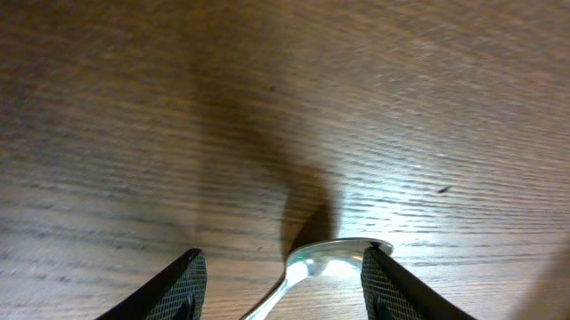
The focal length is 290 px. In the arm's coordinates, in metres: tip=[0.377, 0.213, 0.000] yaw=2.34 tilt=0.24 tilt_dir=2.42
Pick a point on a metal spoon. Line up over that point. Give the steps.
Metal spoon: at (327, 258)
Going straight down, the gripper lands at: (276, 241)
Error right in the picture: about 0.021 m
Error up in the picture: about -0.012 m
Picture right, in the arm's axes = (cos(yaw), sin(yaw)) = (cos(2.34), sin(2.34)) = (-0.696, 0.718)
Picture up, in the arm's axes = (-sin(yaw), cos(yaw)) = (-0.718, -0.696)
Move = error right * picture right + error up * picture up = 0.021 * (-0.696, 0.718) + (-0.012) * (-0.718, -0.696) = (-0.006, 0.023) m
New position = tip + move = (0.377, 0.213) + (-0.006, 0.023) = (0.371, 0.236) m
Length of the move = sqrt((-0.006)^2 + 0.023^2) = 0.024 m
Lined up already (within 0.02 m)? 0.024 >= 0.02, so no
